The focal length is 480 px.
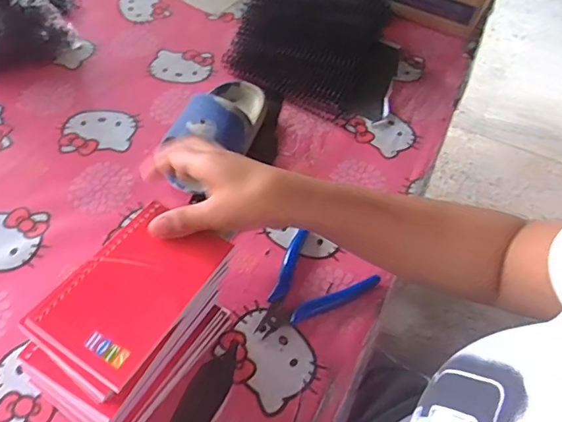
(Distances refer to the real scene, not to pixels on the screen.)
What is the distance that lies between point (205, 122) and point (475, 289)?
293 mm

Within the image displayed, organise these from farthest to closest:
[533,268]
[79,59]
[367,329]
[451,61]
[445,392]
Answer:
1. [451,61]
2. [79,59]
3. [367,329]
4. [533,268]
5. [445,392]

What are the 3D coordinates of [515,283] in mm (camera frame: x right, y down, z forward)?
(178, 55, 381)

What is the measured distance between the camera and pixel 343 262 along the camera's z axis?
467mm

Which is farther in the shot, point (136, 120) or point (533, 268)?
point (136, 120)

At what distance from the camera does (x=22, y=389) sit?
35.7 cm

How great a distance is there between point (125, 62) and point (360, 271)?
1.326ft

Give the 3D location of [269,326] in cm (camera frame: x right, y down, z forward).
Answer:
(-1.0, 9.9, 41.3)

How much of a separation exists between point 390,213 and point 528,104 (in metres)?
2.044

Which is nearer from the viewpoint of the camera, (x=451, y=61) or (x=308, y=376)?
(x=308, y=376)

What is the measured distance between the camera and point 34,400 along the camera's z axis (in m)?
0.353

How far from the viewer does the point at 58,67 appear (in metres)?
0.591

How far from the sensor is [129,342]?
12.31 inches

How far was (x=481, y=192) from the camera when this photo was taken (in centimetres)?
177.4

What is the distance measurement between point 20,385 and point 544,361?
0.351 metres

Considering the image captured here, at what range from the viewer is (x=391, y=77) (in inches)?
25.93

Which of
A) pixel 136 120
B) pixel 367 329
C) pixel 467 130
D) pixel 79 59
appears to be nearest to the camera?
pixel 367 329

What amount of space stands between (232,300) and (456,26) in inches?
21.86

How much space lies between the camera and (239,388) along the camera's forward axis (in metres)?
0.381

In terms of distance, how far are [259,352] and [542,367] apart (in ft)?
0.740

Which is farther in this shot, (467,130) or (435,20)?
(467,130)

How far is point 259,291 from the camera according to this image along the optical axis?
1.431 ft

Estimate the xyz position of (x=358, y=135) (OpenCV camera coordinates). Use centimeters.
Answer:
(9.1, -9.0, 58.4)
